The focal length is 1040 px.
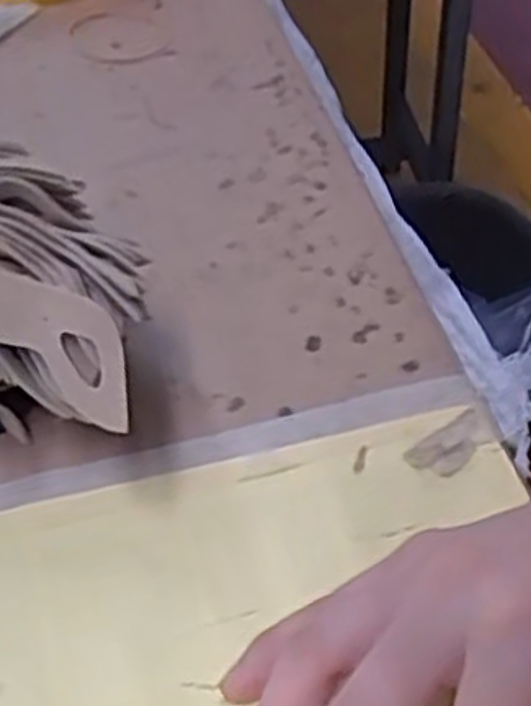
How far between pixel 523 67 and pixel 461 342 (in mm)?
1314

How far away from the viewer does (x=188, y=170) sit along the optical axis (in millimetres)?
466

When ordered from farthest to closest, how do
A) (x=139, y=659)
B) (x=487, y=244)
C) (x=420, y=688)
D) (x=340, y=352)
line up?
(x=487, y=244)
(x=340, y=352)
(x=139, y=659)
(x=420, y=688)

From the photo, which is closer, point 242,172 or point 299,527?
point 299,527

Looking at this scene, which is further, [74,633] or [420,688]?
[74,633]

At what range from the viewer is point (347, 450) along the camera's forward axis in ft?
1.15

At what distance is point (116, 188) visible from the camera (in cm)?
45.6

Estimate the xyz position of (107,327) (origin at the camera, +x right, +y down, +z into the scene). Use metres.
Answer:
(-0.047, -0.007, 0.311)

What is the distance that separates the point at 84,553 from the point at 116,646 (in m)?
0.04

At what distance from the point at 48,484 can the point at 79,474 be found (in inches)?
0.42

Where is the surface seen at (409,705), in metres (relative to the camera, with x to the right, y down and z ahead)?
(0.035, 0.085, 0.244)

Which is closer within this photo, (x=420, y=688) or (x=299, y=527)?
(x=420, y=688)

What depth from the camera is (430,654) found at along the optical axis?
247 mm

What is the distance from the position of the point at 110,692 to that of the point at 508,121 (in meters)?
1.58

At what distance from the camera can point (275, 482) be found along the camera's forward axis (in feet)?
1.13

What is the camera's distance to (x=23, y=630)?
0.30 metres

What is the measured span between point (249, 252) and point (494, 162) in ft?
4.38

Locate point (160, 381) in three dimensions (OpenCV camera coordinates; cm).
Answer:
(-3.8, 1.1, 37.7)

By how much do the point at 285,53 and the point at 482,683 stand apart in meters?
0.37

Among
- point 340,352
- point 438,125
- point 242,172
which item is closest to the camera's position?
point 340,352

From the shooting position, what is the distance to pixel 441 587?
25.7 cm

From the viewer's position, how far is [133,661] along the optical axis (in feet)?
0.98

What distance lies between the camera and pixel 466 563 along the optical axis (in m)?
0.26
